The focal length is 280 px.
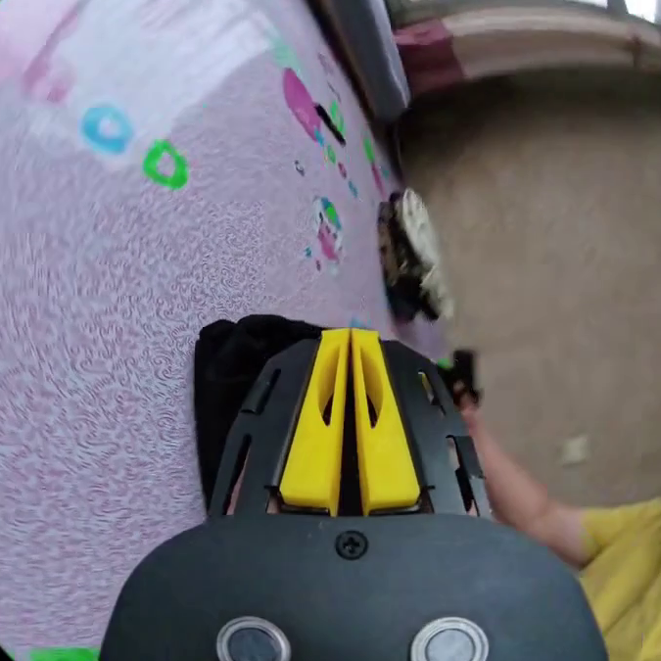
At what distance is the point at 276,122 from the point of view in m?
0.351

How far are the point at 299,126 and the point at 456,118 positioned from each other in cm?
134.7

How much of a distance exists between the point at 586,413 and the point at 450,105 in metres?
1.739

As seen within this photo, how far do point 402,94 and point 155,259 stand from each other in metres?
1.236

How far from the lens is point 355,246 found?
0.569 meters

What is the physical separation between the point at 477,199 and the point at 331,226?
39.03 inches

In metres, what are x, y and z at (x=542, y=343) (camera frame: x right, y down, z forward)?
(0.815, 0.046, 0.870)

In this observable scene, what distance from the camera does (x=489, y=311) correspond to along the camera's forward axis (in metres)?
0.992

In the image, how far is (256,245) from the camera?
288 mm

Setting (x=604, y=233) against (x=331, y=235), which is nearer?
(x=331, y=235)

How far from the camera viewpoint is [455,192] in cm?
112.8

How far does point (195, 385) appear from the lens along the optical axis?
19.5cm

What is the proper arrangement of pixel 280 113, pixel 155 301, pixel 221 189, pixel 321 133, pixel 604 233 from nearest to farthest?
1. pixel 155 301
2. pixel 221 189
3. pixel 280 113
4. pixel 321 133
5. pixel 604 233

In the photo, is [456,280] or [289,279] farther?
[456,280]

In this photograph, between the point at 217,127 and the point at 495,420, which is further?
the point at 495,420

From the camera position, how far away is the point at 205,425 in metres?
0.187

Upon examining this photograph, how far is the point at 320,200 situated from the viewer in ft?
1.474

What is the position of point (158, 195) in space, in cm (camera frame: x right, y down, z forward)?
(-14.0, -10.6, 18.4)

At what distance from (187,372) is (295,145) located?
390mm

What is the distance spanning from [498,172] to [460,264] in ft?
1.744

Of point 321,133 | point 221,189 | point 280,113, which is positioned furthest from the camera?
point 321,133

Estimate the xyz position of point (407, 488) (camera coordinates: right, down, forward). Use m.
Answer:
(0.019, 0.040, 0.062)

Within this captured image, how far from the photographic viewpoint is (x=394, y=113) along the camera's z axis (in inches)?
37.62
